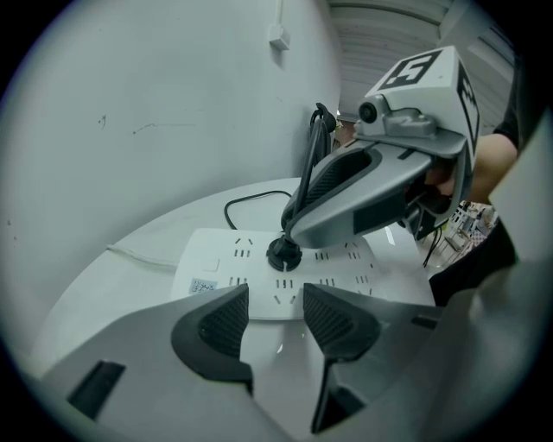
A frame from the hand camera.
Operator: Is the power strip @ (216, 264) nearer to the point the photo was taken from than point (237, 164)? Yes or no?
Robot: yes
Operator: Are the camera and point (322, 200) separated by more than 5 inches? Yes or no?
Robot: no
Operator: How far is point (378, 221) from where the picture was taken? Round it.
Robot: 7 centimeters
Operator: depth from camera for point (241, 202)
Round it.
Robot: 31 centimeters
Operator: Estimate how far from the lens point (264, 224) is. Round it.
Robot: 24 centimeters
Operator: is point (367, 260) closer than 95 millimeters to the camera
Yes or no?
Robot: no
